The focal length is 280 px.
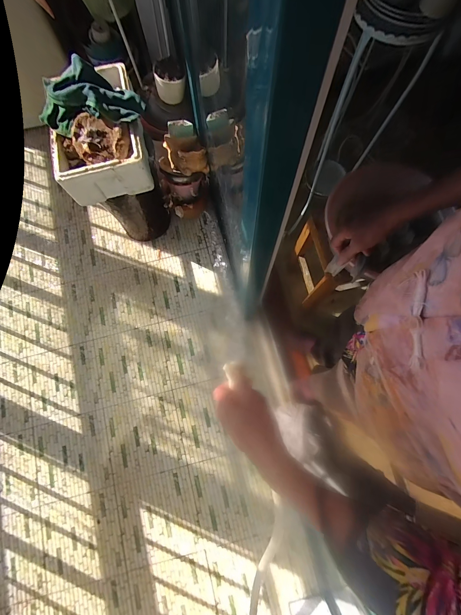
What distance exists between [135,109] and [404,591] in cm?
111.7

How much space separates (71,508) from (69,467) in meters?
0.150

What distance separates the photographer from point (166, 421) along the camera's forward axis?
3.859ft

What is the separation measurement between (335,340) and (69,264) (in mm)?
1248

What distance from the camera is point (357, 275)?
0.714 m

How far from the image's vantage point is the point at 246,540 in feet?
3.493

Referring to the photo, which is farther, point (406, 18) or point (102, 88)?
point (102, 88)

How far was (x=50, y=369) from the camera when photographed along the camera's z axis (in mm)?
1236

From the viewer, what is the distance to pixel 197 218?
136.5 cm

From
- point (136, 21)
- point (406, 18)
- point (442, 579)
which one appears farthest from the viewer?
point (136, 21)

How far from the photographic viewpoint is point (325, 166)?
116.3 centimetres

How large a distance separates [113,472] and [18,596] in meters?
0.551

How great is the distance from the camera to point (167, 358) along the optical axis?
122.9cm

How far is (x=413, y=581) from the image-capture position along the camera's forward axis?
0.219 m

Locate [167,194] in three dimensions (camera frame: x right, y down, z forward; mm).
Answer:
(-277, -496, 1243)

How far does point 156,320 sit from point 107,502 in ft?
2.450

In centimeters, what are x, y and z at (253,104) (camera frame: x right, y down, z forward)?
(8.2, -72.2, 101.1)

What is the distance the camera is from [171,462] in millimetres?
1127

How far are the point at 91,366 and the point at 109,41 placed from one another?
1.353 m

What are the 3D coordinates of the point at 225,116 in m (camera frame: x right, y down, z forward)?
(-0.019, -0.760, 1.127)

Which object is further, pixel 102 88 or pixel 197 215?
pixel 197 215

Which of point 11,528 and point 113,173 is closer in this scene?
point 113,173

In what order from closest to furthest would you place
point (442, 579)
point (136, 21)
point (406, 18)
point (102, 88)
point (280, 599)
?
1. point (442, 579)
2. point (406, 18)
3. point (102, 88)
4. point (280, 599)
5. point (136, 21)
